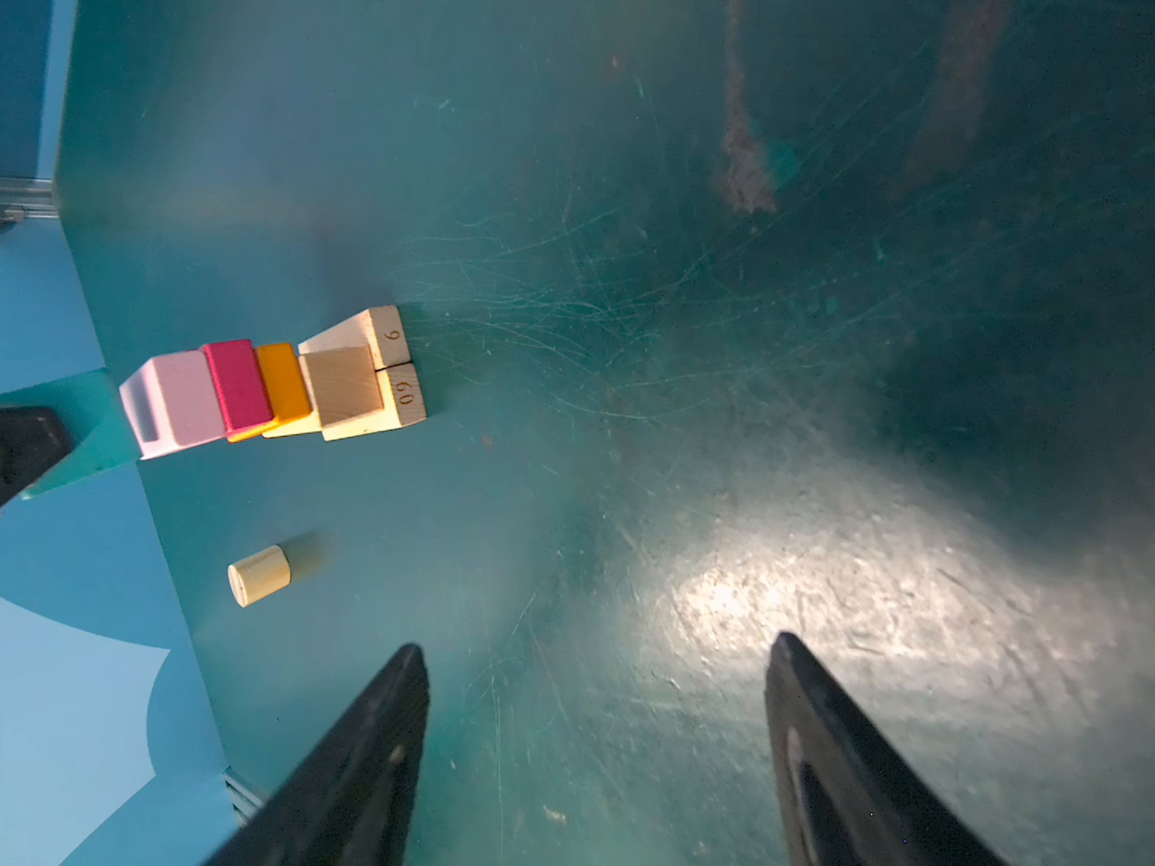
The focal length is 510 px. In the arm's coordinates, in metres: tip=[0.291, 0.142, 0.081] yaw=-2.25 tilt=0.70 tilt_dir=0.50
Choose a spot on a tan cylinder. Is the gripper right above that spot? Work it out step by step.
Tan cylinder: at (261, 573)
Where the gripper would land: (727, 520)
Offset right in the image: about -0.330 m
Offset up in the image: about -0.131 m
Image right, in the arm's axes = (cos(yaw), sin(yaw)) = (cos(-2.25), sin(-2.25)) = (-0.628, -0.778)
Image up, in the arm's axes = (-sin(yaw), cos(yaw)) = (0.778, -0.628)
Move = offset right * image right + offset up * image up = -0.330 * (-0.628, -0.778) + (-0.131) * (0.778, -0.628) = (0.105, 0.339) m
Target = tip + move = (0.291, 0.142) + (0.105, 0.339) = (0.396, 0.481) m
Length of the move = sqrt(0.105^2 + 0.339^2) = 0.355 m
Lined up (within 0.02 m)? 0.355 >= 0.02, so no
